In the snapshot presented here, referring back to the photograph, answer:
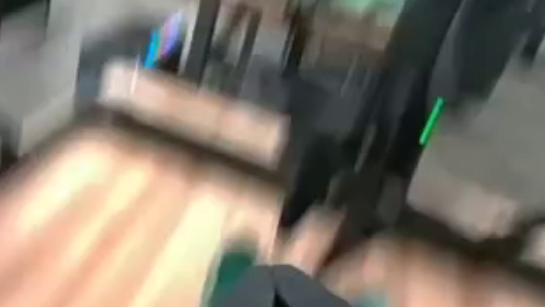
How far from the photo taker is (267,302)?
0.283 ft

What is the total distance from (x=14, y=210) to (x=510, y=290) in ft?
1.859

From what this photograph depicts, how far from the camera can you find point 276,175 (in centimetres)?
73.0

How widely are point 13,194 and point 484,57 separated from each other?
46.7cm

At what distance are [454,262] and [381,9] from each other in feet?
3.957

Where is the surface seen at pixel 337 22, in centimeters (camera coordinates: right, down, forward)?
(18.0, -37.1, 167.4)

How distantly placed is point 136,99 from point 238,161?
0.597 feet

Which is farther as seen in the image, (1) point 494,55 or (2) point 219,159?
(2) point 219,159

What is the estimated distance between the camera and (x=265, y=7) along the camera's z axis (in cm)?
169.2

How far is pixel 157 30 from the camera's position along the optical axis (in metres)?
2.005

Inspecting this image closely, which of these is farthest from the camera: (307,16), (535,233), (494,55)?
(307,16)

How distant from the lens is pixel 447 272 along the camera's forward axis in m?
0.685

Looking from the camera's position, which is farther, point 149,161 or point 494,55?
point 149,161

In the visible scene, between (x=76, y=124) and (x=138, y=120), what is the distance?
0.079m

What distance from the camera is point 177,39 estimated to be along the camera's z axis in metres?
1.977

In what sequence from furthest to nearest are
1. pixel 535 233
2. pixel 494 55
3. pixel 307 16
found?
pixel 307 16 → pixel 535 233 → pixel 494 55

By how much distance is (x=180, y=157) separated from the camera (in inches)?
28.64

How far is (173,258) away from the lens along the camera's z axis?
1.837 feet

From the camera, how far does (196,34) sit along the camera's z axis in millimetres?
1801

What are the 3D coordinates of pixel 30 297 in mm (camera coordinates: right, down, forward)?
(-206, 122, 463)

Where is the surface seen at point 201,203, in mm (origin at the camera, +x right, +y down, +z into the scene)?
(-83, 58, 656)

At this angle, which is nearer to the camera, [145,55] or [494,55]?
[494,55]
